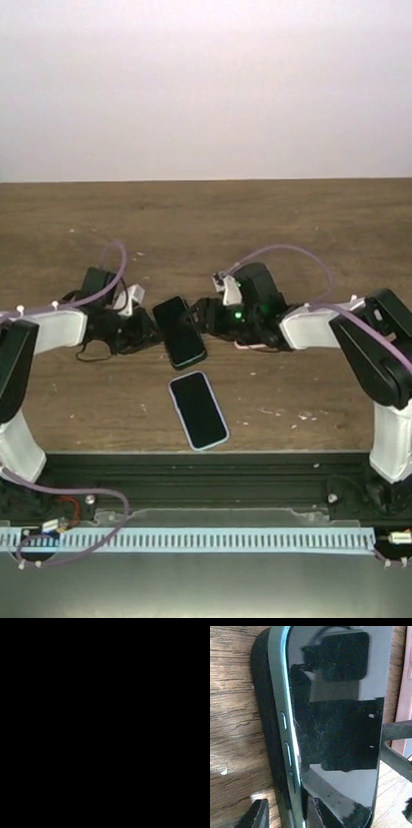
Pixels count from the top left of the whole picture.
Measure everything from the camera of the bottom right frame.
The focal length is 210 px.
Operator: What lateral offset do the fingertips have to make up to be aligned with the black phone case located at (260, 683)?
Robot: 0.4 in left.
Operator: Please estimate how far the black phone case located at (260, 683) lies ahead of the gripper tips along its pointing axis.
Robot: 0.4 in.
